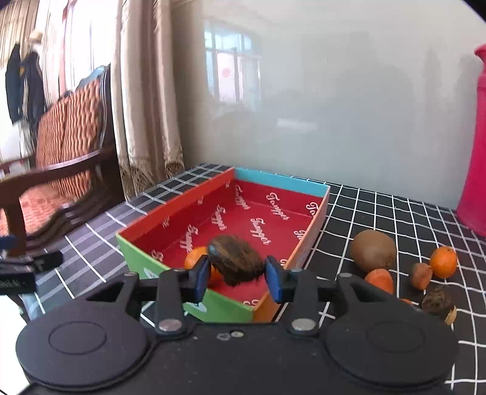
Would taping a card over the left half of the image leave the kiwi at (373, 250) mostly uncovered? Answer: yes
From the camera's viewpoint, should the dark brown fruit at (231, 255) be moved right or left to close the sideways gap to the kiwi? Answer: right
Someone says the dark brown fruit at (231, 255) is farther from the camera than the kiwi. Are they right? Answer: no
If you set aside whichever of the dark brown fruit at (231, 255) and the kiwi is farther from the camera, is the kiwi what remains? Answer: no
